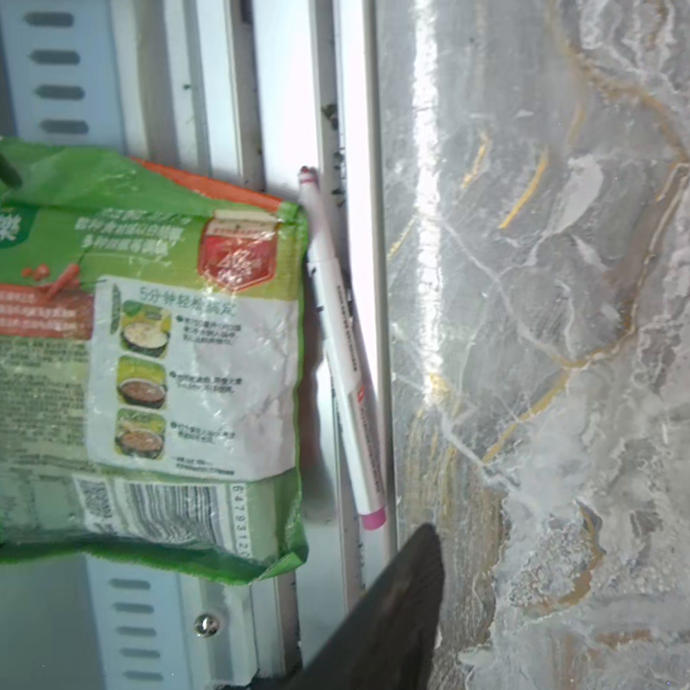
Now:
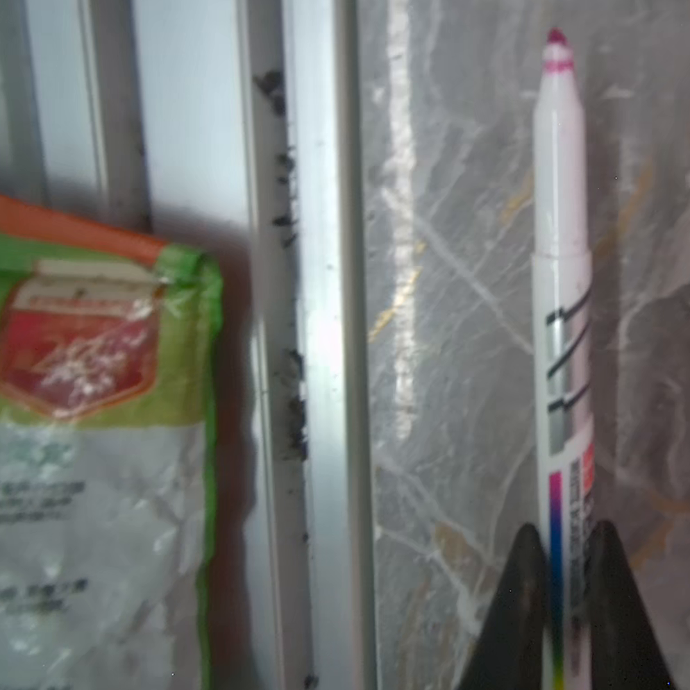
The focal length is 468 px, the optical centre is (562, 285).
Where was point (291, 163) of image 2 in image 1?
[341, 157]
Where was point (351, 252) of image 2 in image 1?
[376, 208]
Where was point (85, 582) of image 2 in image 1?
[240, 379]
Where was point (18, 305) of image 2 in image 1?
[208, 232]
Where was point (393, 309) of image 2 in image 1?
[400, 241]
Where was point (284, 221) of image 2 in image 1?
[338, 192]
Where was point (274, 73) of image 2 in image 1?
[332, 105]
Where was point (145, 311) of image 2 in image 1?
[269, 236]
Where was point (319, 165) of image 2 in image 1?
[359, 157]
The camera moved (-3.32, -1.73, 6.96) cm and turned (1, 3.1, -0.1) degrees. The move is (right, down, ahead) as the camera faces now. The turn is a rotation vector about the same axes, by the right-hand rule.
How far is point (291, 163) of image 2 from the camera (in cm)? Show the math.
In image 1: (341, 157)
Lens distortion: small, but non-square pixels can throw off triangulation
Estimated depth ~ 9.8 cm
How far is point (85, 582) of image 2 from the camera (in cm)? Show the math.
In image 1: (240, 379)
Lens distortion: small, but non-square pixels can throw off triangulation
Estimated depth ~ 8.5 cm
